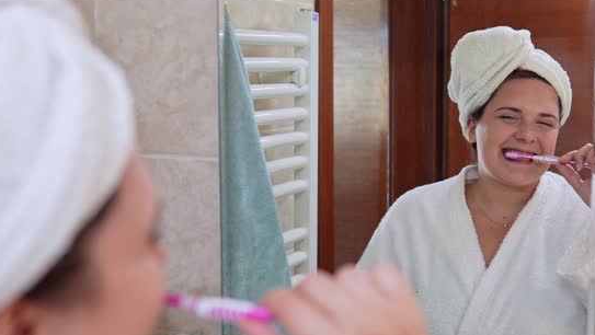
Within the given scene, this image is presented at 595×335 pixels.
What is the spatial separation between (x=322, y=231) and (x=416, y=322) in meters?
0.63

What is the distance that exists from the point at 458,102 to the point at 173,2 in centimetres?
48

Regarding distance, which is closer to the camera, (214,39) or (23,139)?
(23,139)

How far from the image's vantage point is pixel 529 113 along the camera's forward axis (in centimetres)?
108

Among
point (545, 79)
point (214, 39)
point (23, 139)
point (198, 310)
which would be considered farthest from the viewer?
point (214, 39)

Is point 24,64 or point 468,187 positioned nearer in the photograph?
point 24,64

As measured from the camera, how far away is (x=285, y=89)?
131 cm

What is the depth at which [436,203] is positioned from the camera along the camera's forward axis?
1.14 m

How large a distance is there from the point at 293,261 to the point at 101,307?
735mm

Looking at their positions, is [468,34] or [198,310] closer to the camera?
[198,310]

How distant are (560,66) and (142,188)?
0.62 meters

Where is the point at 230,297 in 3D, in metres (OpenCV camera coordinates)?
(-0.10, 0.19, 1.34)

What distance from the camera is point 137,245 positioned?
59 centimetres

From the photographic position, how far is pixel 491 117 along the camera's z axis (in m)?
1.10

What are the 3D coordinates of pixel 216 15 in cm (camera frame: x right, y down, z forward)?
(-12, -22, 132)

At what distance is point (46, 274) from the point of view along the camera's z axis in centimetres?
54

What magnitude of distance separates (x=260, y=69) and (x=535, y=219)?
1.50 ft

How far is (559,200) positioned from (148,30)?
668mm

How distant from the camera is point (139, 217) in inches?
23.3

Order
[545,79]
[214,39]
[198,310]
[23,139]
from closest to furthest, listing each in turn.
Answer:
[23,139] < [198,310] < [545,79] < [214,39]

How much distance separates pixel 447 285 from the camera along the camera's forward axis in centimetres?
113

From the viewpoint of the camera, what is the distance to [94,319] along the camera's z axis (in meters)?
0.58

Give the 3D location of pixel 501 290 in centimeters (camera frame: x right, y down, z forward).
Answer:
(25, 15, 110)
